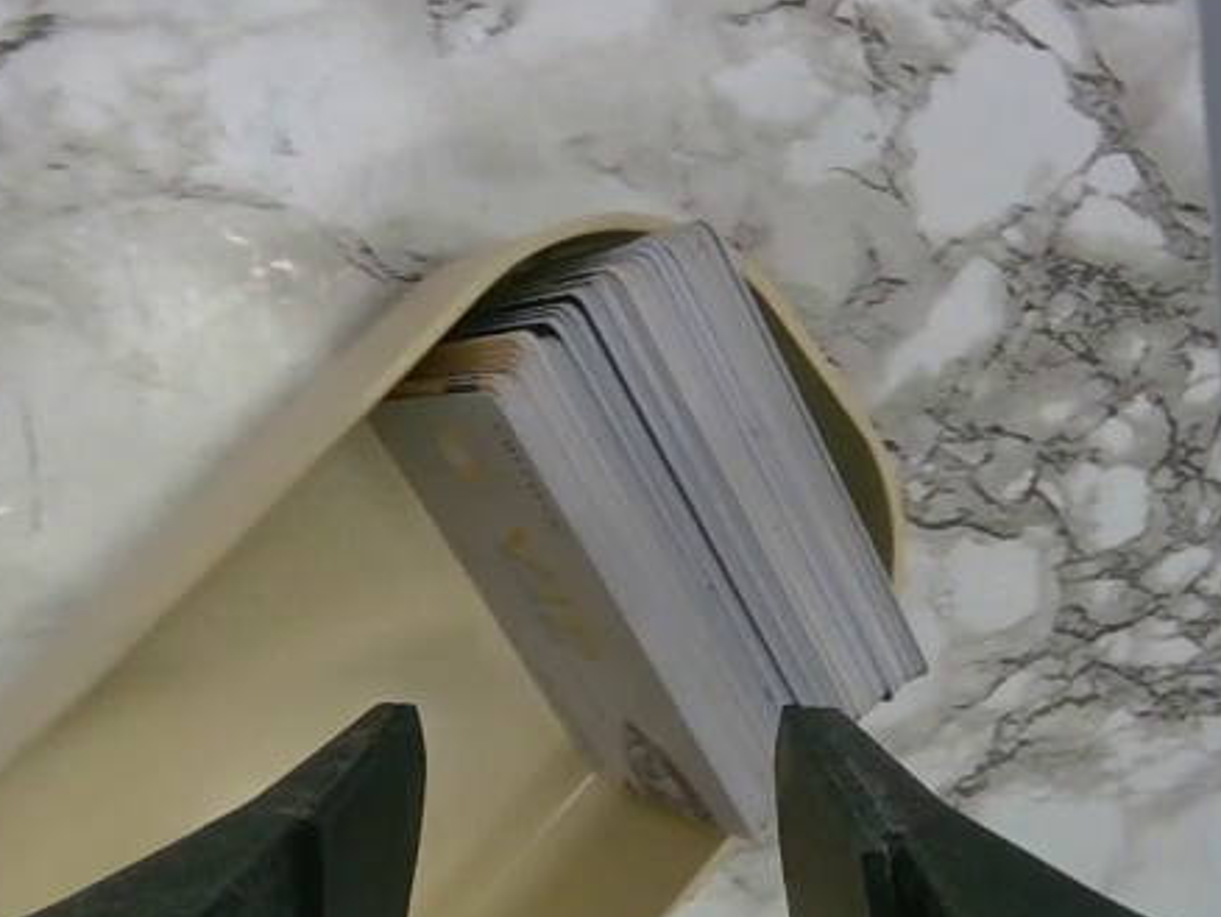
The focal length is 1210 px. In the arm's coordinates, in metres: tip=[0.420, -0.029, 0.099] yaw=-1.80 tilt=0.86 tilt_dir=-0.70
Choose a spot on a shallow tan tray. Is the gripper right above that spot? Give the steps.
Shallow tan tray: at (291, 611)
Spot straight below the gripper: (410, 630)
Offset right in the image ≈ -0.021 m
Offset up in the image ≈ 0.005 m
Image right, in the arm's axes = (cos(yaw), sin(yaw)) = (cos(-1.80), sin(-1.80)) = (-0.227, -0.974)
Image up, in the arm's axes = (-sin(yaw), cos(yaw)) = (0.974, -0.227)
Move = offset right * image right + offset up * image up = -0.021 * (-0.227, -0.974) + 0.005 * (0.974, -0.227) = (0.010, 0.019) m
New position = tip + move = (0.420, -0.029) + (0.010, 0.019) = (0.430, -0.010) m
Distance to move = sqrt(0.010^2 + 0.019^2) = 0.021 m
Lined up (within 0.02 m)? 0.021 >= 0.02, so no
